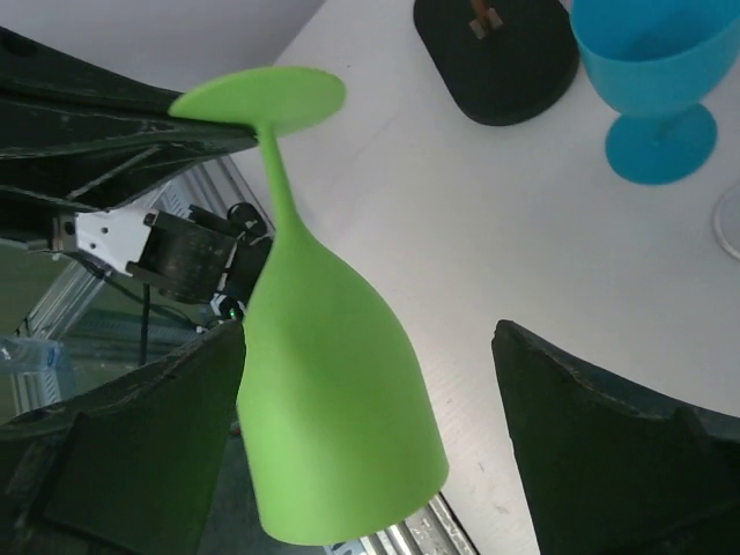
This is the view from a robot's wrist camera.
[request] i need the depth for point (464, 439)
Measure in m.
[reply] roughly 0.382m
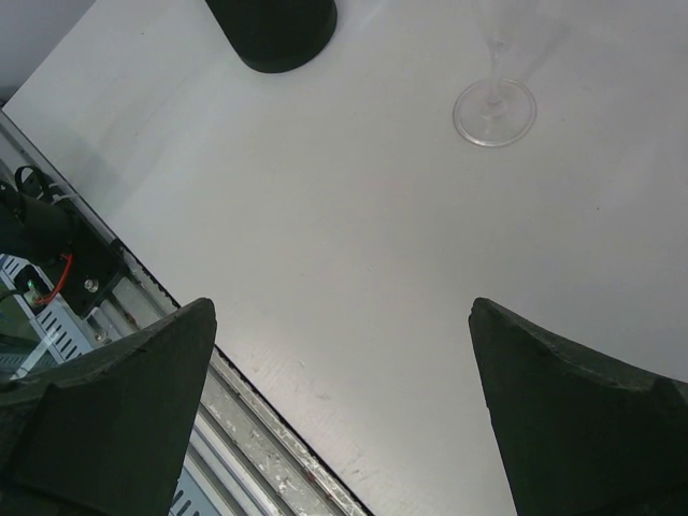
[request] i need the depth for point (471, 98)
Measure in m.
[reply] roughly 0.379m
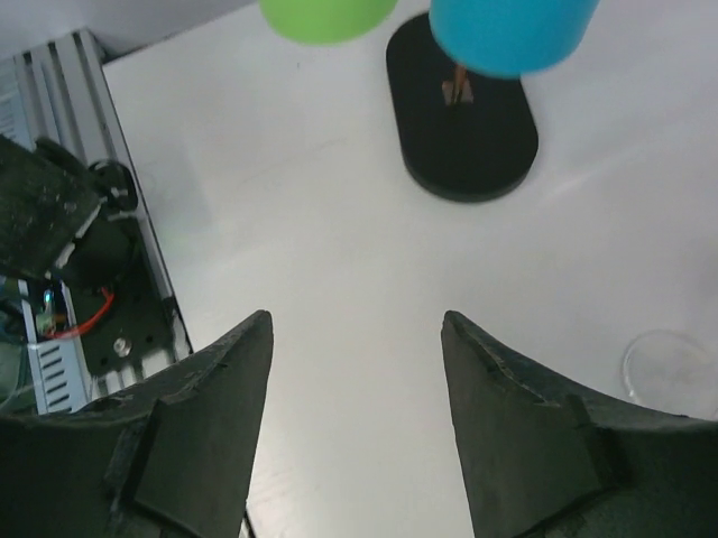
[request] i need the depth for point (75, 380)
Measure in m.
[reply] roughly 0.355m
